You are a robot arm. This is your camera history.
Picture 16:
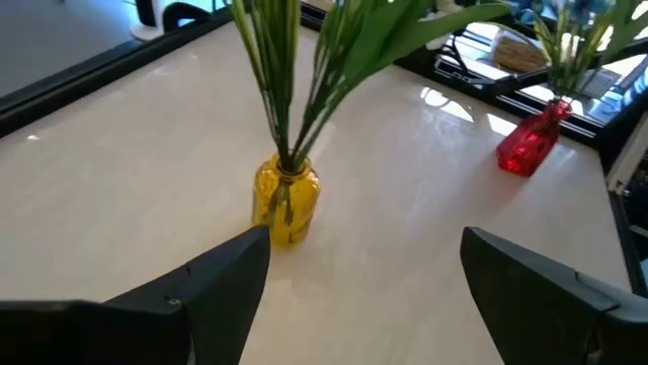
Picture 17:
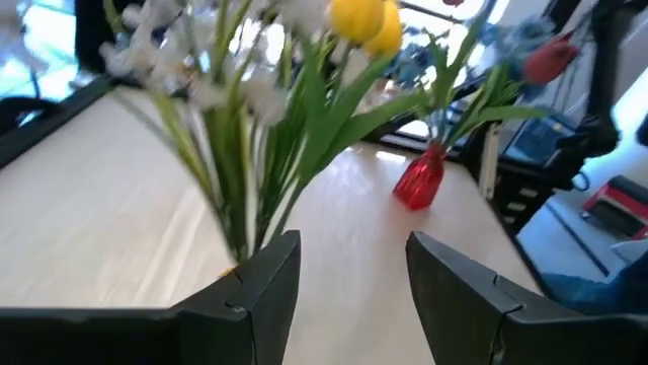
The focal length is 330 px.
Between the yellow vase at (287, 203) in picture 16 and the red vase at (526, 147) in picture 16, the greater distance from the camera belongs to the red vase.
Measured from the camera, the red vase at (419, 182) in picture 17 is 0.54m away.
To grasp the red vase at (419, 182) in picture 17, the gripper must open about 0.06m.
